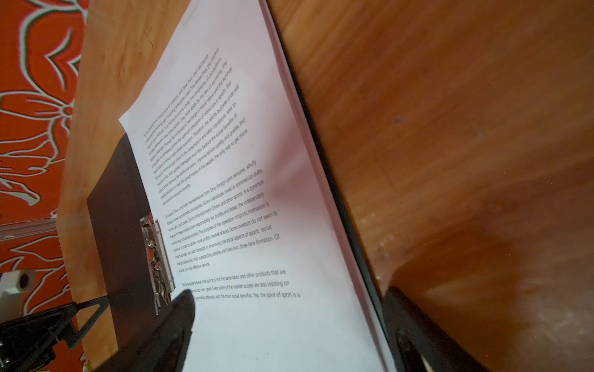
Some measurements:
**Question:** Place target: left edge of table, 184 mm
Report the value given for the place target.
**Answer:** 184 mm

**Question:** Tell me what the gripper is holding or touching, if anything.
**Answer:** Possibly the edges of the papers; contact isn't clear

**Question:** Work out which of the point seen at 240,161 and the spot at 147,231 is closer to the camera.
**Answer:** point seen at 240,161

**Question:** How far is the metal clip seen at 155,251 from me, looking through this camera (cm)? Just the number.
**Answer:** 23.3

**Question:** How far is the spot at 526,314 from me, looking through this camera (cm)? Just the number.
**Answer:** 7.0

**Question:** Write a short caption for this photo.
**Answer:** Printed pages lie on a dark folder with a metal clip on a wooden surface.

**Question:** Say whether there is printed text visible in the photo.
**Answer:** Yes, there is

